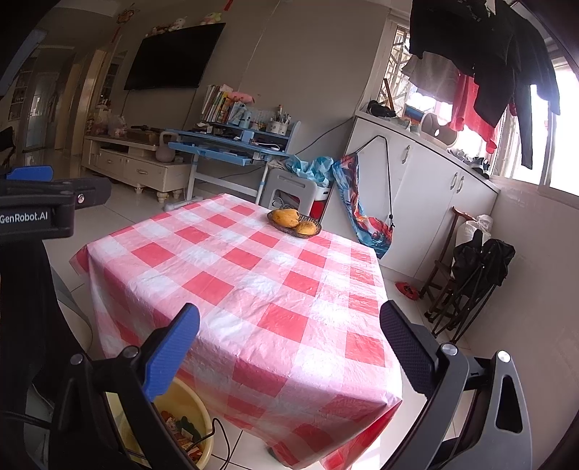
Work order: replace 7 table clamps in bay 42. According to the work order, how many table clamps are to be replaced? The work order calls for 7 table clamps to be replaced.
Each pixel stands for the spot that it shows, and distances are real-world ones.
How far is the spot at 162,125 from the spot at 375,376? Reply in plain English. The segment joining the spot at 162,125 and the spot at 375,376 has a length of 2385mm.
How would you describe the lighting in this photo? Bright daylight comes through the window on the right, leaving the far left of the room dimmer.
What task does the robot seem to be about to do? Possibly picking something up from the table
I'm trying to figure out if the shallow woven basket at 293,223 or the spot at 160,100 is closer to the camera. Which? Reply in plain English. The nearer to the camera, of the shallow woven basket at 293,223 and the spot at 160,100, is the shallow woven basket at 293,223.
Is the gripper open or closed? Open, holding nothing
